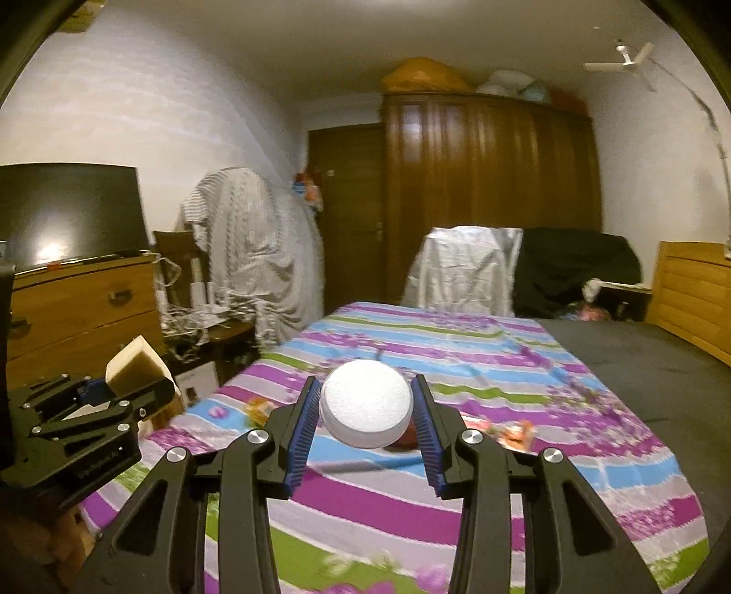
Looking through the camera, pixel 189,209 is about 137 cm away.
Pixel 559,127 is more remote from the camera than pixel 293,379 by 97 cm.
The distance from the camera to pixel 474,326 comes out to 109 cm.
From the lens, pixel 412,169 is about 204 cm away.
By my estimate, pixel 201,238 is 146 cm from the camera.
The range from the camera to pixel 319,304 is 234 cm.
